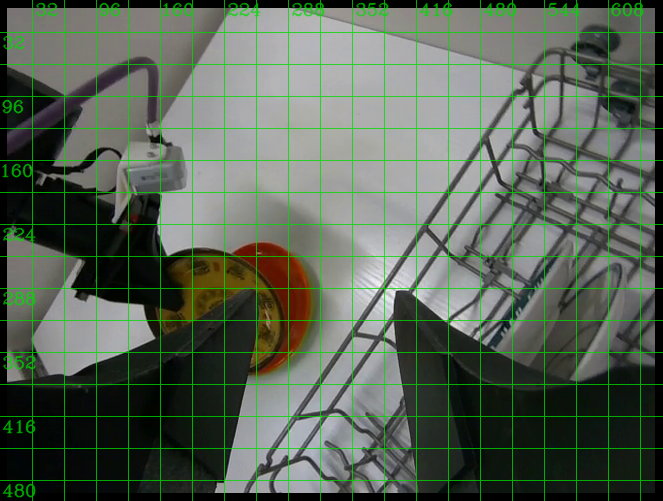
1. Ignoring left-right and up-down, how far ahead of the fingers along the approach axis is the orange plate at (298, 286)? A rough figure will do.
167 millimeters
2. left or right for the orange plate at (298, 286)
left
